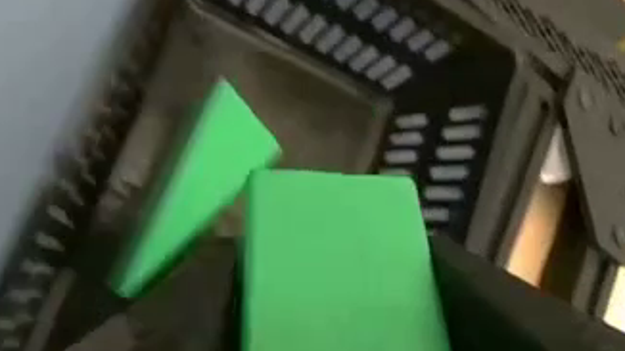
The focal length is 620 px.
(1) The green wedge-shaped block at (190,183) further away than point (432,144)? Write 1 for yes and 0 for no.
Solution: 0
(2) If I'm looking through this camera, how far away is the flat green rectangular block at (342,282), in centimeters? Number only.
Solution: 9.4
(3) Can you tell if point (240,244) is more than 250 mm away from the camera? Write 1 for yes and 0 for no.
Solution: 0
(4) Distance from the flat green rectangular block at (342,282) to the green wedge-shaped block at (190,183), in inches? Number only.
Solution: 3.4
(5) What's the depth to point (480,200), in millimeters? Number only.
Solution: 199
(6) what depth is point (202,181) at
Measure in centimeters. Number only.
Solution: 17.4
